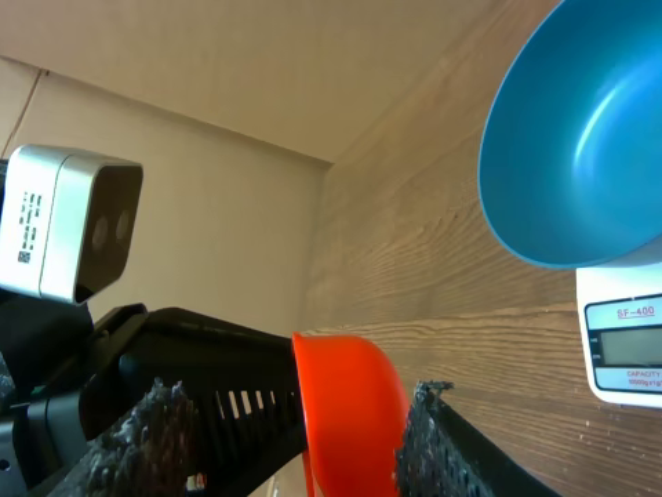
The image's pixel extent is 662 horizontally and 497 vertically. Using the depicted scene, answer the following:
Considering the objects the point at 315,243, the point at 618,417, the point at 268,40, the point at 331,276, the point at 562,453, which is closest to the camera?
the point at 618,417

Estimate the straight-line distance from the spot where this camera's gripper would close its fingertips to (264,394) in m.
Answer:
0.065

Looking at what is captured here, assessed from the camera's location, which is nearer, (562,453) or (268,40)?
(562,453)

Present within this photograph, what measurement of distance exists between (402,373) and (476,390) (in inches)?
5.31

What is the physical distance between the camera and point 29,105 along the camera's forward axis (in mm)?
863

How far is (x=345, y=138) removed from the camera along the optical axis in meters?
0.867

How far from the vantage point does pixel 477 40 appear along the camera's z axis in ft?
1.814

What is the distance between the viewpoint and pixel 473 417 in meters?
0.421

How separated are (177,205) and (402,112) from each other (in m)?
0.501

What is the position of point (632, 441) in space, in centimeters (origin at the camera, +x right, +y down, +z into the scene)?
(18.7, 12.0, 28.9)

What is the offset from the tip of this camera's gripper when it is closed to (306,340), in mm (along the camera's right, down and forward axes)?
(-1, -8, 34)

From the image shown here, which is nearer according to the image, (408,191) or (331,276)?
(408,191)

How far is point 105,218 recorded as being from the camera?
127 millimetres

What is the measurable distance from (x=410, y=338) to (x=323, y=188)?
1.857 feet

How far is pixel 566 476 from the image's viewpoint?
0.325 meters

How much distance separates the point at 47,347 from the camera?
136 millimetres

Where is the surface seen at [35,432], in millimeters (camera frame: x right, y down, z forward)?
(-74, 46, 107)

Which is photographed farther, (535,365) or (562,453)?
(535,365)

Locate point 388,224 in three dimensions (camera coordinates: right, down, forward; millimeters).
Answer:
(84, -36, 677)

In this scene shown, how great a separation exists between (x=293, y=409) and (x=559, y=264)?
16.0 cm

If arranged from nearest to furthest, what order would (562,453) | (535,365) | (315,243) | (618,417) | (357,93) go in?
(618,417) < (562,453) < (535,365) < (357,93) < (315,243)

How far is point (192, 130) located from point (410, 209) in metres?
0.569

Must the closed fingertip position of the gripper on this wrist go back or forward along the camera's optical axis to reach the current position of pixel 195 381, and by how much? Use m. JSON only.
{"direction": "forward", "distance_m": 0.042}

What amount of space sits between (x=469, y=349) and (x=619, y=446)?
6.36 inches

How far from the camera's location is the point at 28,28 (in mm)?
660

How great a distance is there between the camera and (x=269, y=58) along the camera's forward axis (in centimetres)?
67.3

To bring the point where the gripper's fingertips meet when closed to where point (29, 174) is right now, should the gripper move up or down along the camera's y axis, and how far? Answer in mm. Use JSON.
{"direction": "up", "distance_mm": 54}
